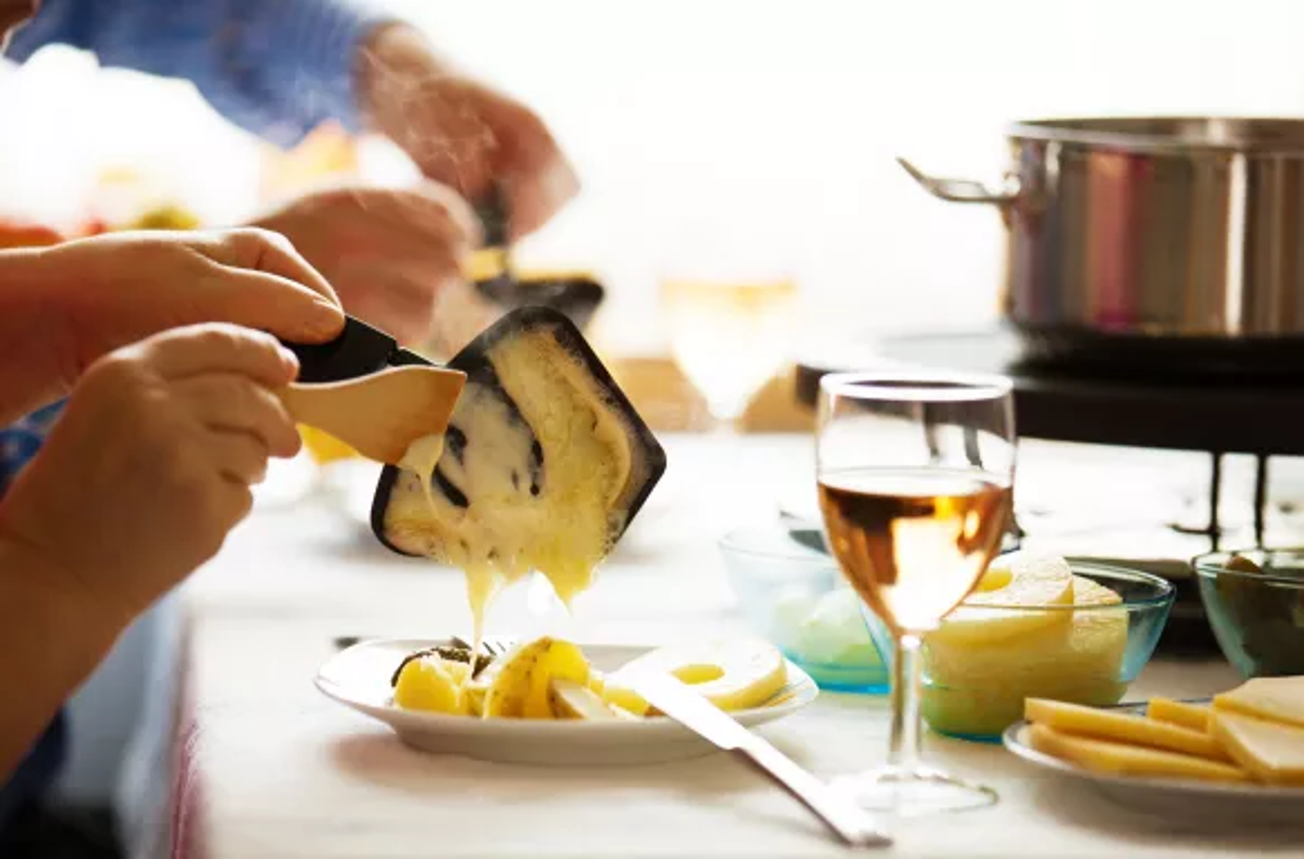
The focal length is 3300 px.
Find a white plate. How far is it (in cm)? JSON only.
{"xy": [531, 737], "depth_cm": 142.7}
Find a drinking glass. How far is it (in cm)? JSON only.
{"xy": [915, 535], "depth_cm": 138.7}
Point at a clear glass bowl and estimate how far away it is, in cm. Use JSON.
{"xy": [1036, 654], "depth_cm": 149.7}
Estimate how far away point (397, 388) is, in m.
1.449
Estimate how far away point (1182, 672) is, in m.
1.650
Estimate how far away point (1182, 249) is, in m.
1.673
